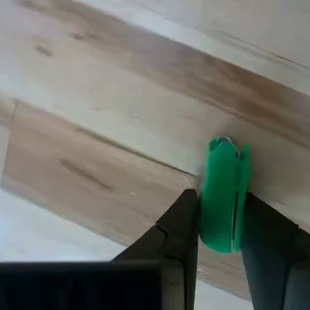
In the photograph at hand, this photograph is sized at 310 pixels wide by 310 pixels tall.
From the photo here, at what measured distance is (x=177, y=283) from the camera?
56 mm

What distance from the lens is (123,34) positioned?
0.299ft

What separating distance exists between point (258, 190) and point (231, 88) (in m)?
0.04

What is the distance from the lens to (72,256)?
0.391 feet

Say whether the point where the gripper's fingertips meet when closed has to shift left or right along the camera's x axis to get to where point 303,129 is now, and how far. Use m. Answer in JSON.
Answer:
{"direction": "right", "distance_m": 0.019}

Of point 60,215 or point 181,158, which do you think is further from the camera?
point 60,215

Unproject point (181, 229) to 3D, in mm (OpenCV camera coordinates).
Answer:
(7, 19, 72)

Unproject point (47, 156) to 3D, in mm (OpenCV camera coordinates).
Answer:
(-39, 1, 111)

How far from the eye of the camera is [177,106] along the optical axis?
91 millimetres

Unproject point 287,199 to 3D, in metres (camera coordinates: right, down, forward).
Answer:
(0.044, 0.015, 0.087)

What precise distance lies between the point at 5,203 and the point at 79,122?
0.05m

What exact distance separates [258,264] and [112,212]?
56 millimetres

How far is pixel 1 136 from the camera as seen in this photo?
4.52 inches

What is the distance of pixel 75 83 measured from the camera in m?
0.10

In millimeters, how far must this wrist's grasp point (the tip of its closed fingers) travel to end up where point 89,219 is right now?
53

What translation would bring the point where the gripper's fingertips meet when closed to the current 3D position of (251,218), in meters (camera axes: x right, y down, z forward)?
(0.003, 0.000, -0.022)

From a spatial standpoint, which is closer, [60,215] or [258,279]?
[258,279]

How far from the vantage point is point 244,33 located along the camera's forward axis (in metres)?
0.08

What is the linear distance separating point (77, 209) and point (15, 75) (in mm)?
53

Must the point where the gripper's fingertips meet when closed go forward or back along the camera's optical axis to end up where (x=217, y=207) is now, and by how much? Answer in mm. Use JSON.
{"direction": "back", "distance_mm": 20}

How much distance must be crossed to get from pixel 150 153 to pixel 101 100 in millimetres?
25

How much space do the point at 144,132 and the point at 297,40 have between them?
56 mm

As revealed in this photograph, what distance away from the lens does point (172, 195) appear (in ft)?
0.33

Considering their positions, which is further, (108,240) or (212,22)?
(108,240)

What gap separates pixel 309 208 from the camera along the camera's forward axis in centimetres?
8.6
